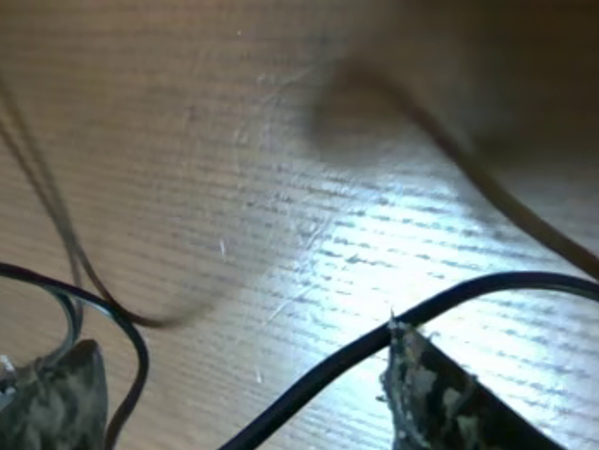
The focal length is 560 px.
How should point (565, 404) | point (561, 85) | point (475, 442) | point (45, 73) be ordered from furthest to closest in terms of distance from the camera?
point (45, 73)
point (565, 404)
point (561, 85)
point (475, 442)

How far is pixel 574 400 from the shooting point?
130mm

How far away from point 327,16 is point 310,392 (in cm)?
9.6

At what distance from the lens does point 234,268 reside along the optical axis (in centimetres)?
15.2

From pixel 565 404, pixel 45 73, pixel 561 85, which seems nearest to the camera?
pixel 561 85

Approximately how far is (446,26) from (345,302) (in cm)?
6.8

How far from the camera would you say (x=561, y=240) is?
0.388ft

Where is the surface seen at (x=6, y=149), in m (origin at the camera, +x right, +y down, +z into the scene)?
(-0.095, -0.024, 0.169)

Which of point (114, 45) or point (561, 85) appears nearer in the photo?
point (561, 85)

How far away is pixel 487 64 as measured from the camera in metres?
0.111

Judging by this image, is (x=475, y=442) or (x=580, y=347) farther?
(x=580, y=347)

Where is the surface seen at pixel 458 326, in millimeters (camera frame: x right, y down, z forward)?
(36, 23, 134)

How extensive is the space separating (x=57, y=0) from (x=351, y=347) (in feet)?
0.392

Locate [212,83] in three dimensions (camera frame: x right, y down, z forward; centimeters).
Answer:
(-2.1, -3.5, 13.3)

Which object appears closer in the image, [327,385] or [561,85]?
[561,85]

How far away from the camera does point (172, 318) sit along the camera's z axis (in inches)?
6.59

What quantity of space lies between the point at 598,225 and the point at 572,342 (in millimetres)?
27

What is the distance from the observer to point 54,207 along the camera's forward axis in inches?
6.71

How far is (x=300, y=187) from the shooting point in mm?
135

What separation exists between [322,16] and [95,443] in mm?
92

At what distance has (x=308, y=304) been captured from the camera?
5.78 inches

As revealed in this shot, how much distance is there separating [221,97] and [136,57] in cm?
2.6

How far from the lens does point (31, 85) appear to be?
15.5 centimetres
